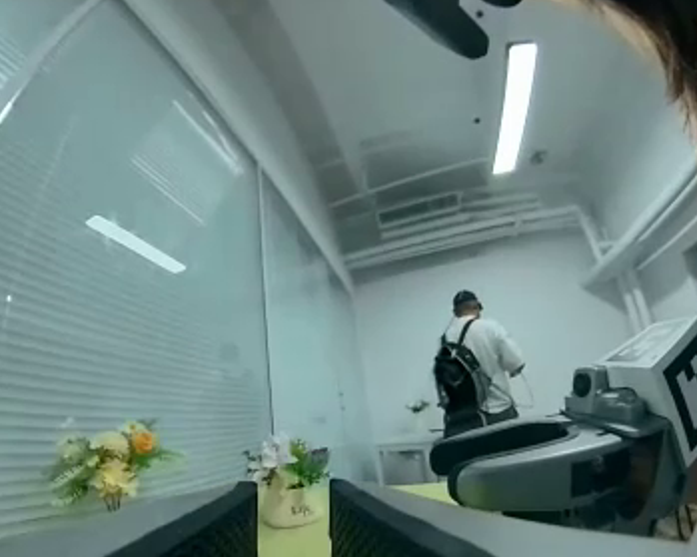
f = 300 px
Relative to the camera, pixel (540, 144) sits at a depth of 2.82 meters.
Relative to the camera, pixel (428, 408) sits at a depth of 2.83 meters.
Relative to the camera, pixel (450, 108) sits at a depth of 2.66 meters.
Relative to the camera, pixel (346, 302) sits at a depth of 3.14 meters.
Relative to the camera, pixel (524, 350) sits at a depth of 2.97 meters.
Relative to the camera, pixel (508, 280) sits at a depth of 3.36 meters.
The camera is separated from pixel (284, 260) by 1.65 meters.
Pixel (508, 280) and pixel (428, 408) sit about 1.69 meters from each other.
